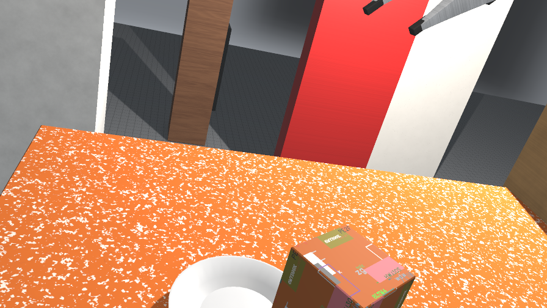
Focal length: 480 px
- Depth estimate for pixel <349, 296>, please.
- 319mm
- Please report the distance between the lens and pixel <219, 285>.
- 563mm
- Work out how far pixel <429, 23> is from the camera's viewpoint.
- 414mm
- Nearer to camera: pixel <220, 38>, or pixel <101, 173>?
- pixel <101, 173>
